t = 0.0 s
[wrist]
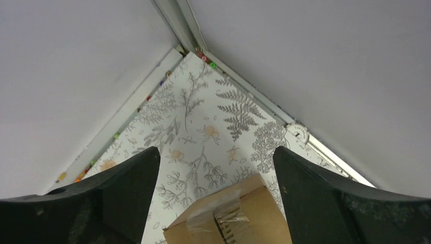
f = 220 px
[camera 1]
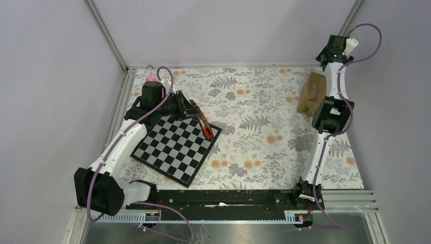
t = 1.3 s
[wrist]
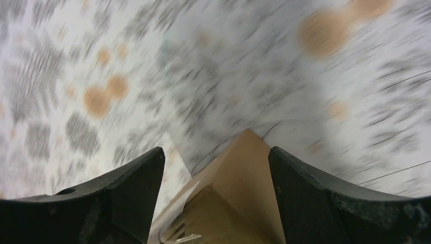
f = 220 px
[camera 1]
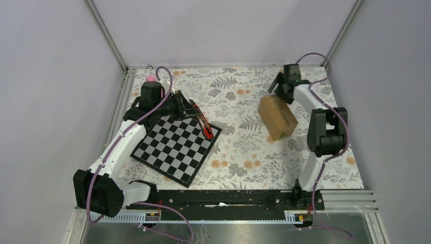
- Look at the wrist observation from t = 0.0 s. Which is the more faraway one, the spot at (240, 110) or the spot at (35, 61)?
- The spot at (240, 110)
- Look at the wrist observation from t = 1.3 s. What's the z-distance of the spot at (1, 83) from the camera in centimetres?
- Roughly 32.2 centimetres
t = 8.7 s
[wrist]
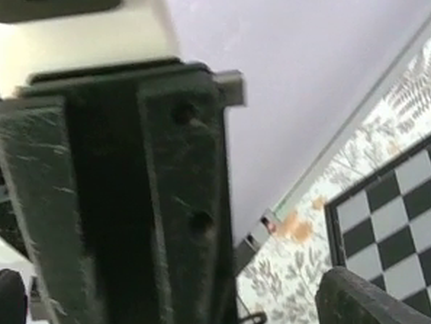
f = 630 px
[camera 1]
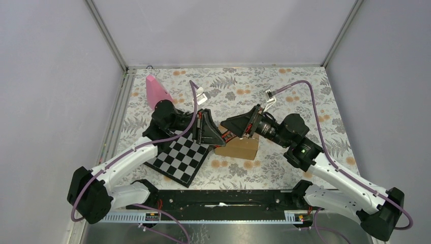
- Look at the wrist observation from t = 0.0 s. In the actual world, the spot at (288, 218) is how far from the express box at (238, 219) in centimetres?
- Roughly 6.1 centimetres
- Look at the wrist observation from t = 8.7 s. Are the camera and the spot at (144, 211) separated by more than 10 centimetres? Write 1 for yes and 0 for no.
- 1
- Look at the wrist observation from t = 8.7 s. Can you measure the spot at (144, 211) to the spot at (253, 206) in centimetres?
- Roughly 67.0 centimetres
